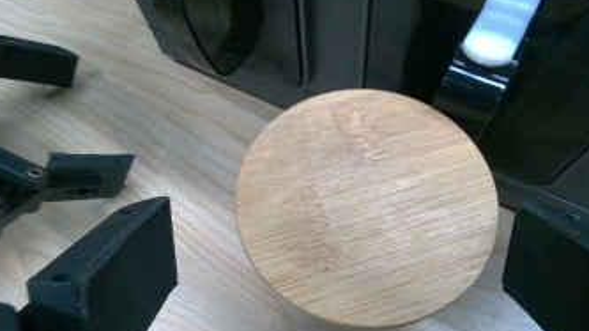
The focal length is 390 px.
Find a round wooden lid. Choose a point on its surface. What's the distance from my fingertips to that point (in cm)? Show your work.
Where the fingertips would meet: pixel (334, 210), depth ≈ 11.2 cm
Round wooden lid: pixel (367, 206), depth ≈ 10.0 cm
Forward = object depth - fingertip depth = 10.0 - 11.2 = -1.2 cm
Right of the fingertips ≈ 0.7 cm
Down from the fingertips ≈ -0.2 cm
Total distance = √(forward² + right² + down²) = √((-1.2)² + 0.7² + (-0.2)²) = 1.4 cm
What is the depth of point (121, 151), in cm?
21.5
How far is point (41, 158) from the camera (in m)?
0.22
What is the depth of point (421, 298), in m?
0.09
